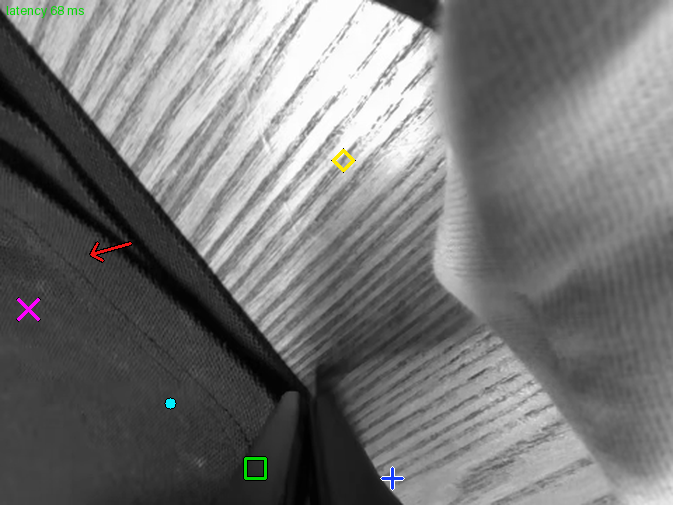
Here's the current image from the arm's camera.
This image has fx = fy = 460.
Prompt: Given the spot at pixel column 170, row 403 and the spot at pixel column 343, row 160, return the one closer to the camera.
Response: the spot at pixel column 343, row 160

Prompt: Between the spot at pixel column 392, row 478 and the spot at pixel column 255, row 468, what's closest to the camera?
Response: the spot at pixel column 255, row 468

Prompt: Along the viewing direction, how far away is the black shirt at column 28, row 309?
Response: 11.9 centimetres

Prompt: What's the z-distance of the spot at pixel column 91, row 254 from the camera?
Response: 10.6 centimetres

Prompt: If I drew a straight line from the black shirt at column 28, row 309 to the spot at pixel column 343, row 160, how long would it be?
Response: 9.8 centimetres

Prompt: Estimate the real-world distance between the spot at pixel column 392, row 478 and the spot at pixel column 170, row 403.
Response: 6.0 centimetres

